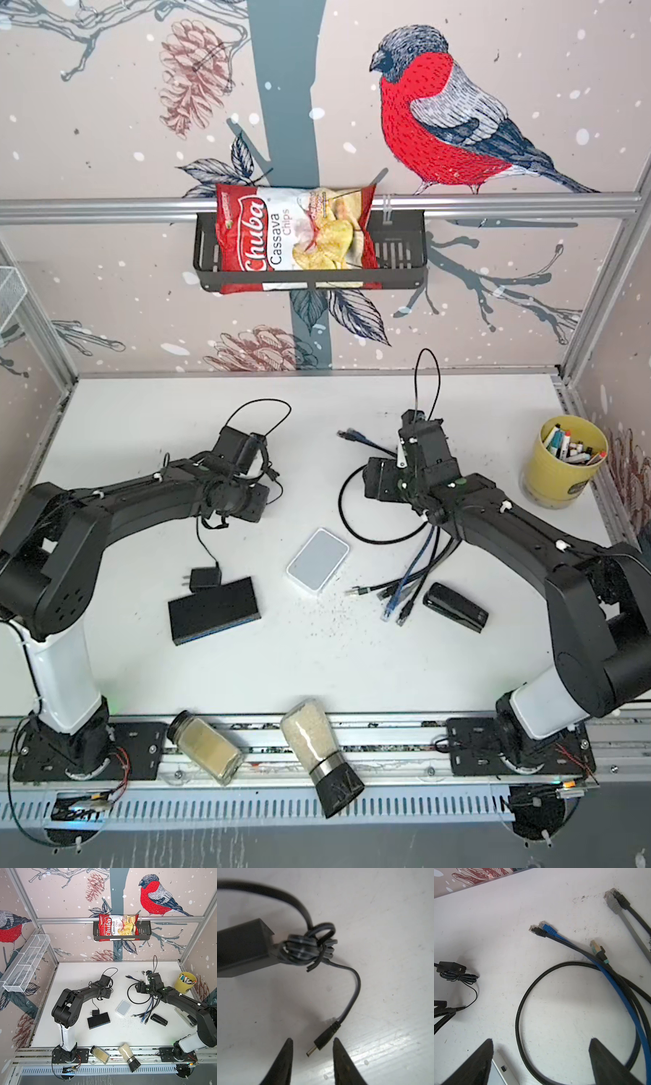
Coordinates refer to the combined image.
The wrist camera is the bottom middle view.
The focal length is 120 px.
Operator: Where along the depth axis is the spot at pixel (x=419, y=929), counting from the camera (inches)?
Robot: Somewhere near 4.6 inches.
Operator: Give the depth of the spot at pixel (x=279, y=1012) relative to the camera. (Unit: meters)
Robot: Approximately 0.109 meters.
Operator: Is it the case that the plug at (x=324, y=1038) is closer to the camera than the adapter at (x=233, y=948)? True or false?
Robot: false
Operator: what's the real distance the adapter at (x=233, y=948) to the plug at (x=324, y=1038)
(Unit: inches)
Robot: Approximately 3.8 inches.
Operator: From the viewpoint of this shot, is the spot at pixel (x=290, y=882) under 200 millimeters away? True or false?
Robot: true
